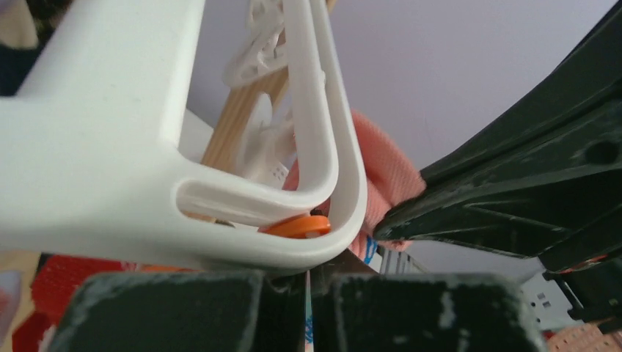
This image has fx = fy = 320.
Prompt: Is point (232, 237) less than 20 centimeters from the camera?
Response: Yes.

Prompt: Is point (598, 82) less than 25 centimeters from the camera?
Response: Yes.

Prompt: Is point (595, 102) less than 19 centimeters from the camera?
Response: Yes.

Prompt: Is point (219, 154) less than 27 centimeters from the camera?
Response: No.

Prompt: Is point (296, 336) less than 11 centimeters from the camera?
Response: Yes.

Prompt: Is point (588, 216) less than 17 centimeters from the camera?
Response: Yes.

